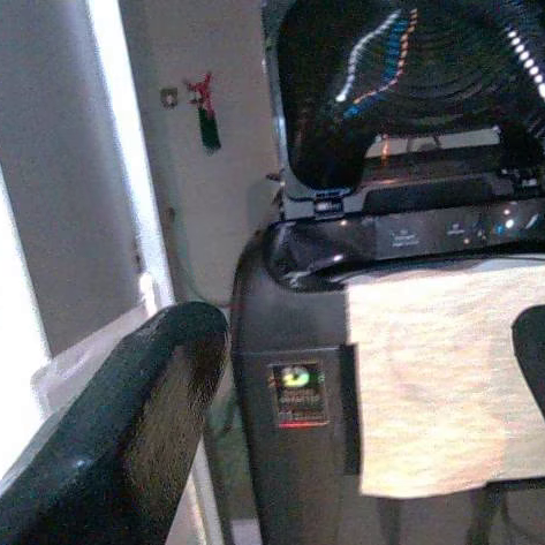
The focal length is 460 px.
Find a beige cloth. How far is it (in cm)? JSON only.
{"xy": [453, 423], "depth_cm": 41.3}
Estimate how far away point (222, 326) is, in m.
0.098
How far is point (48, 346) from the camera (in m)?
0.303
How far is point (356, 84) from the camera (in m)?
0.674
